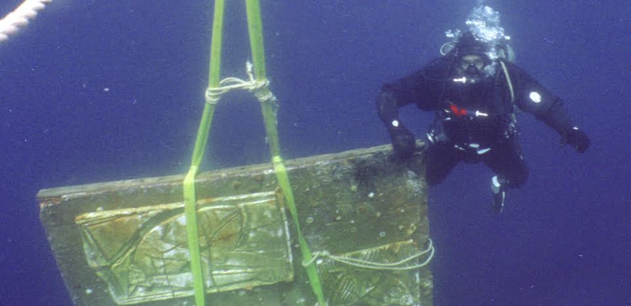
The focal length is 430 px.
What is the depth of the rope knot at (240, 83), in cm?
225.4
